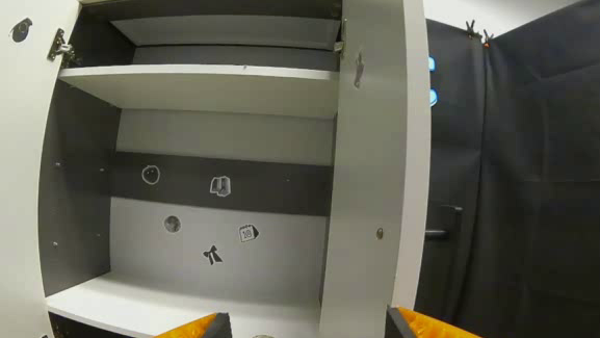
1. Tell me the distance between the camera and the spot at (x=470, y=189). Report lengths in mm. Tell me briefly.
Estimated at 1072 millimeters.
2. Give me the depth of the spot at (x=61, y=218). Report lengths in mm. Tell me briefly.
496 millimeters, roughly.
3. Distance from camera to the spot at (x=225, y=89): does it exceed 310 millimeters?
yes
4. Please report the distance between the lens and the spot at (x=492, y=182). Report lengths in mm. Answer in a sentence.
It's roughly 1024 millimeters from the lens.
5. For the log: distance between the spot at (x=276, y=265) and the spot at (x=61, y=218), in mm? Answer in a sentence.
It's about 464 millimeters.
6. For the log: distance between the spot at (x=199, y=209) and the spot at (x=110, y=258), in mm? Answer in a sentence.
I get 275 millimeters.
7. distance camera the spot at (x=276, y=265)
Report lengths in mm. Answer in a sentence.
I'd estimate 714 millimeters.
